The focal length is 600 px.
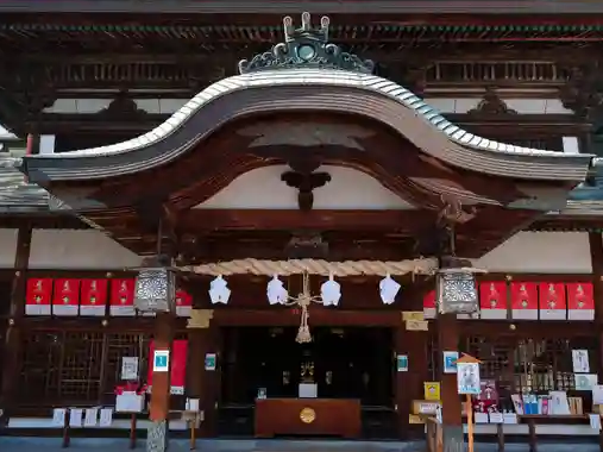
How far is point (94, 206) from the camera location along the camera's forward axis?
6887 millimetres

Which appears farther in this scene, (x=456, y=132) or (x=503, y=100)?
(x=503, y=100)

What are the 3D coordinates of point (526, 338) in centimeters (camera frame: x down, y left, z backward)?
(190, -380, -1016)

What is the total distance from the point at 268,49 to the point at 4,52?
13.7 ft

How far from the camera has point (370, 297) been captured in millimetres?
10399

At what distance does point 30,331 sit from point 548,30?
31.6 feet

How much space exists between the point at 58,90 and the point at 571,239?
29.6 ft

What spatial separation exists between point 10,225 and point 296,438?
6.26 metres

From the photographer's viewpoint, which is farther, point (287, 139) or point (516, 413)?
point (516, 413)

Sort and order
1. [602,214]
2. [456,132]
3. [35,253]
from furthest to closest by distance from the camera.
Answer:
[35,253] → [602,214] → [456,132]

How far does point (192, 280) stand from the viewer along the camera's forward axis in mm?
9668

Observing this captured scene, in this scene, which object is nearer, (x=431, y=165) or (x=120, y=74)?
(x=431, y=165)

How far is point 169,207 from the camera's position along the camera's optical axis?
290 inches

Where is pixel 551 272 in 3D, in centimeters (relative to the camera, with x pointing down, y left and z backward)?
(79, -424, -1018)

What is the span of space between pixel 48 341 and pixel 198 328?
8.45 feet

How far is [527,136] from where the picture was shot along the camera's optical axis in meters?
9.89

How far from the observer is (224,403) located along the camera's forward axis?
1440cm

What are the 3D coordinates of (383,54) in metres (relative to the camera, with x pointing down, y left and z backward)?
(-2.73, -1.30, -9.44)

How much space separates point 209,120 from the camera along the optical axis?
6556 millimetres

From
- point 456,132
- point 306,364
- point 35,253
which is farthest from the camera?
point 306,364

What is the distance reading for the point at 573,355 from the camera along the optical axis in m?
10.1

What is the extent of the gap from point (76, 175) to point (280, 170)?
2.52m

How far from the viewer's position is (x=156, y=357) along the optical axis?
24.8 ft
